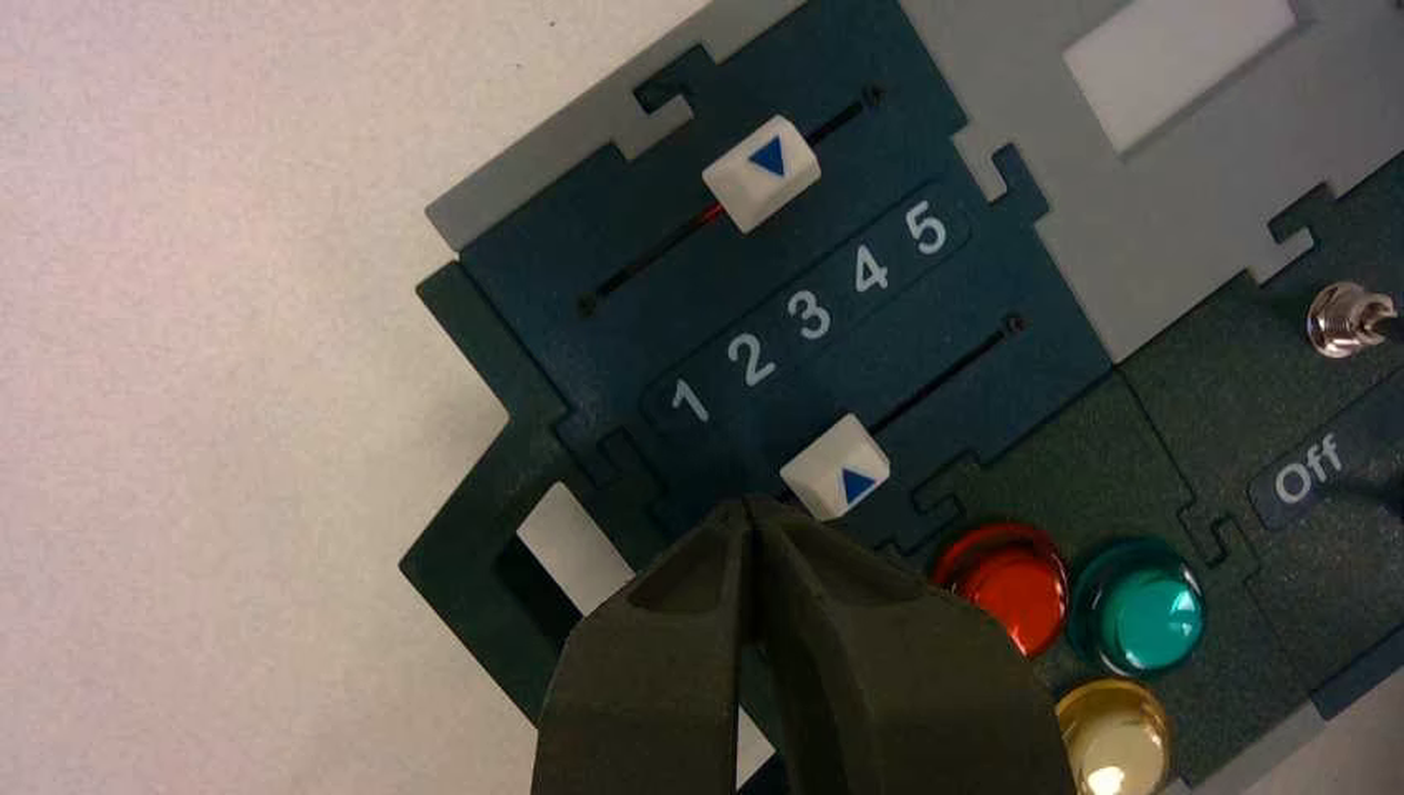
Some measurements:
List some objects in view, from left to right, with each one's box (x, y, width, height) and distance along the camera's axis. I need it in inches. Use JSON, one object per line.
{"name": "dark control panel board", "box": [401, 0, 1003, 788], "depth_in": 5.6}
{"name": "red button", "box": [932, 523, 136, 135], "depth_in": 5.8}
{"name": "yellow button", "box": [1056, 679, 115, 116], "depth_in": 6.2}
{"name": "green button", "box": [1099, 570, 105, 101], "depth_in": 6.0}

